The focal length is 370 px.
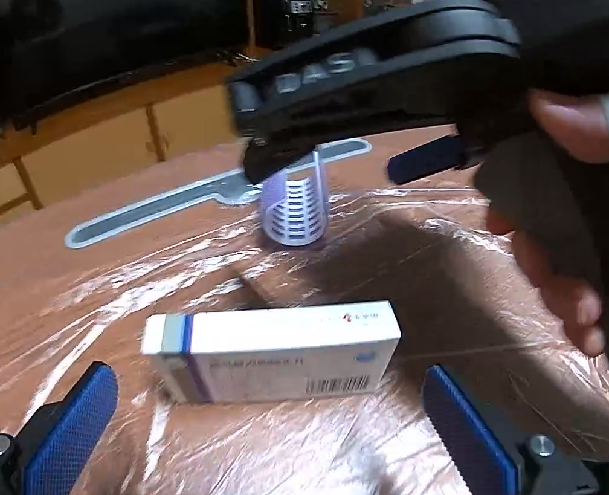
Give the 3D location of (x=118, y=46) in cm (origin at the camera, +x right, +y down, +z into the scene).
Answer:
(-73.3, -83.9, 122.7)

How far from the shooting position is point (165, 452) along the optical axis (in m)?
0.130

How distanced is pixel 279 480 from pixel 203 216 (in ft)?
0.574

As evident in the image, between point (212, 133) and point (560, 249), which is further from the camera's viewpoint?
point (212, 133)

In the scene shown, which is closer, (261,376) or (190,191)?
(261,376)

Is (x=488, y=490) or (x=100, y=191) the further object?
(x=100, y=191)

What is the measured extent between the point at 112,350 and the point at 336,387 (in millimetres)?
113

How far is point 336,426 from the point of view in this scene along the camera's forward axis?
0.144 metres

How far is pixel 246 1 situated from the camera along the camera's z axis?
4.716 feet

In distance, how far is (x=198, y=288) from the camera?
0.651ft

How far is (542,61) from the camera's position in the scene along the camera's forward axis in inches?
3.09

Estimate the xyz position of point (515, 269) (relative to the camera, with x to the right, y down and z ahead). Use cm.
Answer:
(13.9, 1.3, 21.7)

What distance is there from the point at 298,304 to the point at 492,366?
0.107 m

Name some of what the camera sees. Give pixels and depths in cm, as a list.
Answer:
- white medicine box [272,356]: 12.7 cm

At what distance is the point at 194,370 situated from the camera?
12.9 centimetres

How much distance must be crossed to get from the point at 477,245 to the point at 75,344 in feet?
0.827

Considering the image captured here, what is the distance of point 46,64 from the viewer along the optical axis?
1060mm

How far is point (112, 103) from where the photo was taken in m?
1.266
